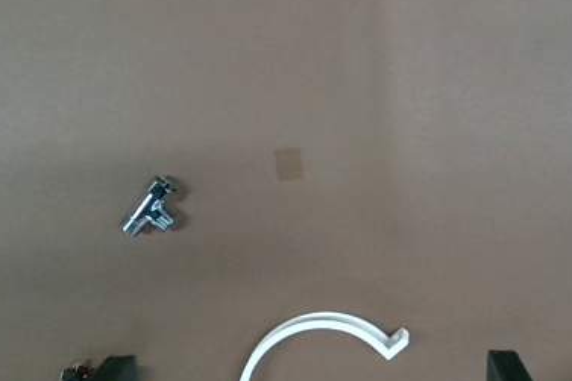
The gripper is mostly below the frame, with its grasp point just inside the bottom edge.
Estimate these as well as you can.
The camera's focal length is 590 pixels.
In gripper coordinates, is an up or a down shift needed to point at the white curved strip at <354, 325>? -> down
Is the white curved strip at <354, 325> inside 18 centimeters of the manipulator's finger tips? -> nope
